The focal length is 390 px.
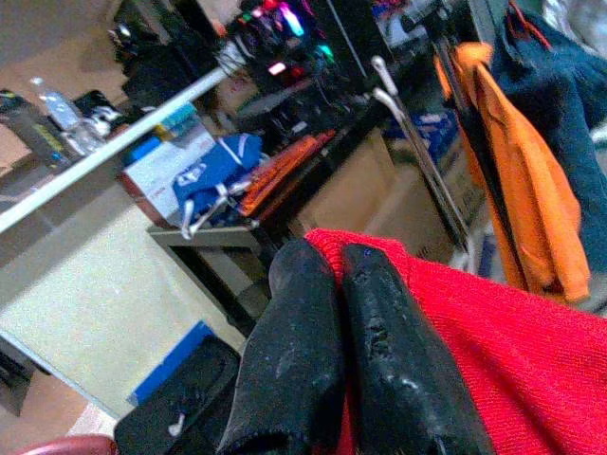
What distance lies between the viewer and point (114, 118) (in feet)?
3.987

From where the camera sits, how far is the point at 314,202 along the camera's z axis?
37.58 inches

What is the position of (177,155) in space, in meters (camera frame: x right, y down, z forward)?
(-0.417, -0.221, 1.285)

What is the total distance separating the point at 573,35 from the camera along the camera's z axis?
695mm

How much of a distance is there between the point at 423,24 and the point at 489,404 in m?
0.568

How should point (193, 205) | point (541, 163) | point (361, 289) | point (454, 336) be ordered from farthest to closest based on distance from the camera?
point (193, 205), point (541, 163), point (454, 336), point (361, 289)

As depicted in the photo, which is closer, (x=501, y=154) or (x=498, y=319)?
(x=498, y=319)

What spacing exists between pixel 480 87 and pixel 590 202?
8.90 inches

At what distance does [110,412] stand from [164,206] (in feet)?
2.324

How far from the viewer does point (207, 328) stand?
141.2 cm

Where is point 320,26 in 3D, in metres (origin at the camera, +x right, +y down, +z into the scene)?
(0.050, -0.536, 1.045)

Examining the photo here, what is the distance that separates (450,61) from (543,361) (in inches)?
22.08

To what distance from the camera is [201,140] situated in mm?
1331

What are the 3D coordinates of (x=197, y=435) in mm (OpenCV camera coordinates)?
(-295, 607, 1078)

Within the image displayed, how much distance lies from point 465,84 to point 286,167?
47.9 cm

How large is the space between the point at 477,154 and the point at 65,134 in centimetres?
108.5

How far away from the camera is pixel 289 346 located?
2.38 inches

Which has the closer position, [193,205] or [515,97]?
[515,97]

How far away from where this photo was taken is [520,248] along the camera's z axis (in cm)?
56.3

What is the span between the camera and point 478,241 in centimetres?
113.1

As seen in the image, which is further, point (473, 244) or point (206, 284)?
point (206, 284)

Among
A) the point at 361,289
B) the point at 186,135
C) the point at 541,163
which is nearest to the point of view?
the point at 361,289

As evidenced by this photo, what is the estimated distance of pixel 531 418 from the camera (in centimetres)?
8.3
